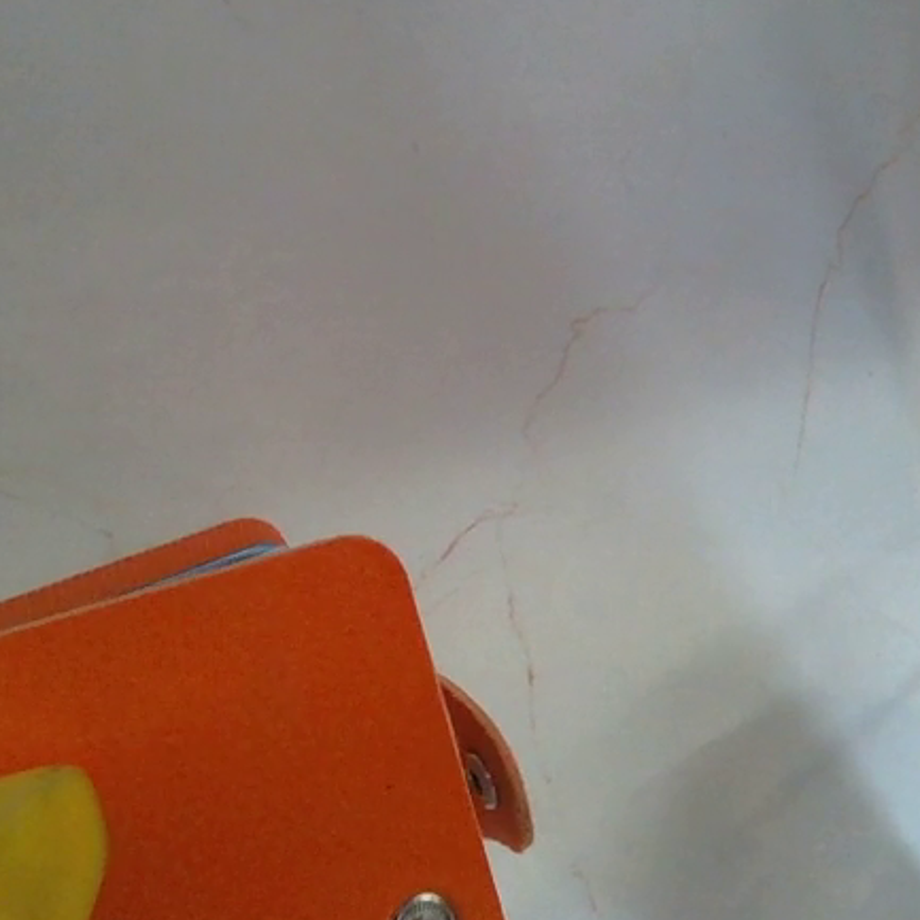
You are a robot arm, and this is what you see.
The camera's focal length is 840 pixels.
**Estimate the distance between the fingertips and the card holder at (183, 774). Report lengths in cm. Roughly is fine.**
Roughly 4 centimetres.

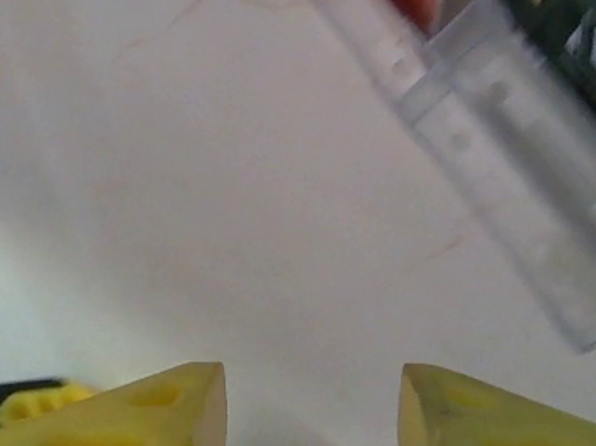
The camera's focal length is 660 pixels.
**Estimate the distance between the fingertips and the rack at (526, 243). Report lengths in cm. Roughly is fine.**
Roughly 16 centimetres.

